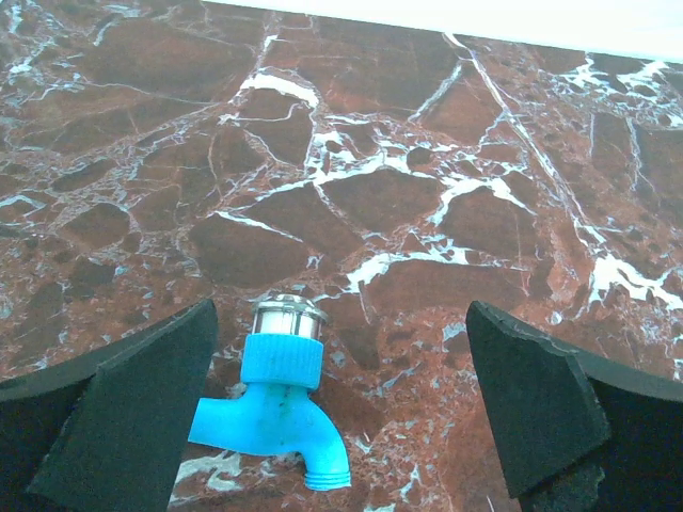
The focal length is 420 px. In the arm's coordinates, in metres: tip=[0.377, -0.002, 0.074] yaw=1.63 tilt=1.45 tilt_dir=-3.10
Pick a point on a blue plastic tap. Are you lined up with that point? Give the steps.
Blue plastic tap: at (275, 396)
Going straight down, the gripper lands at: (313, 353)
Gap right in the image ≈ -0.015 m
Gap up in the image ≈ -0.018 m
Image right, in the arm's axes = (cos(yaw), sin(yaw)) = (cos(1.63), sin(1.63)) = (-0.059, 0.998)
Image up, in the arm's axes = (-sin(yaw), cos(yaw)) = (-0.998, -0.059)
Move = gap right * image right + gap up * image up = -0.015 * (-0.059, 0.998) + (-0.018) * (-0.998, -0.059) = (0.019, -0.014) m
Target = tip + move = (0.377, -0.002) + (0.019, -0.014) = (0.396, -0.016) m
Distance to move = sqrt(0.019^2 + (-0.014)^2) = 0.024 m
Lined up (within 0.02 m)? 0.024 >= 0.02, so no
